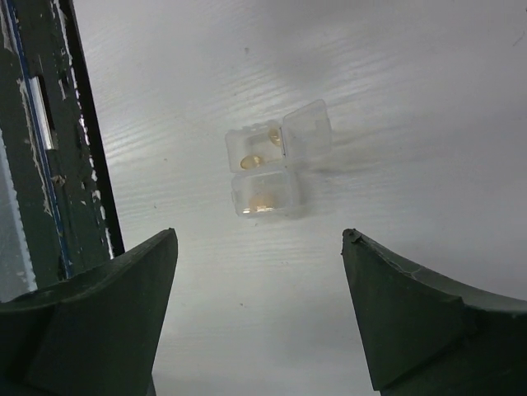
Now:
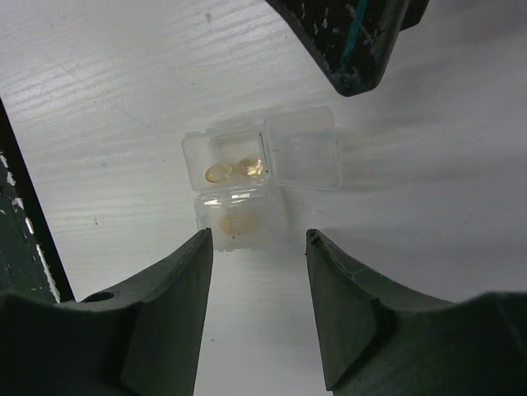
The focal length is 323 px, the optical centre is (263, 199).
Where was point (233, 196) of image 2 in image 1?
[260, 174]
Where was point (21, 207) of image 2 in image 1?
[99, 198]
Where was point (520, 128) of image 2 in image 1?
[467, 107]
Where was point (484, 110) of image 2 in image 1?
[440, 97]
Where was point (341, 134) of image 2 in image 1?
[340, 122]
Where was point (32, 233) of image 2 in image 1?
[104, 218]
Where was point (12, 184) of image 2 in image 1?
[95, 180]
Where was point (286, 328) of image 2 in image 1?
[303, 287]
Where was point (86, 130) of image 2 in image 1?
[155, 134]
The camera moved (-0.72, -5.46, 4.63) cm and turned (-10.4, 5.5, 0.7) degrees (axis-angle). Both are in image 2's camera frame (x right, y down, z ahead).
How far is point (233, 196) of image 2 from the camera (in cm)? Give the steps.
In image 1: (260, 174)
Lens distortion: small
Corrected for the turn = (260, 174) rotated by (10.4, -5.5, -0.7) degrees = (228, 113)
Disparity in y = 113 - 196 = -83 px
Pixels from centre = 113 - 199 = -86 px
Depth = (focal length × move down - pixels from centre × move ahead) / disparity = (323 × (-5.46) - (-86) × 4.63) / (-83) = (-1763.58 - (-398.18)) / (-83) = -1365.4 / (-83) = 16.5 cm
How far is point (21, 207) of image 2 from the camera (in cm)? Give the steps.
In image 1: (99, 198)
Lens distortion: small
Corrected for the turn = (99, 198) rotated by (10.4, -5.5, -0.7) degrees = (54, 139)
Disparity in y = 139 - 207 = -68 px
Pixels from centre = 139 - 199 = -60 px
Depth = (focal length × move down - pixels from centre × move ahead) / disparity = (323 × (-5.46) - (-60) × 4.63) / (-68) = (-1763.58 - (-277.8)) / (-68) = -1485.78 / (-68) = 21.8 cm
